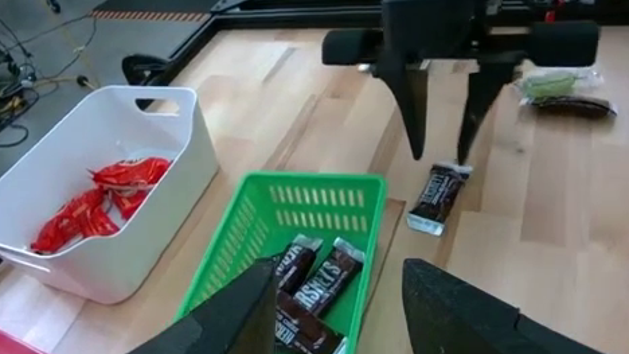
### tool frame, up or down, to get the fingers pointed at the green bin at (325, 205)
down

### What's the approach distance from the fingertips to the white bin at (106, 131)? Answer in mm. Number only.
362

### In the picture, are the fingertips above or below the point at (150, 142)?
below

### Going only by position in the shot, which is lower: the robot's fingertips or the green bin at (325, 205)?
the robot's fingertips

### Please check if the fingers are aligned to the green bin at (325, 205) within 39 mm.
no

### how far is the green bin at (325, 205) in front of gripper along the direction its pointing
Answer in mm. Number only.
218

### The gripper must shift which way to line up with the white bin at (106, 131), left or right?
left

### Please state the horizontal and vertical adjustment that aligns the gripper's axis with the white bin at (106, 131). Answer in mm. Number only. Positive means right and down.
(-218, 33)

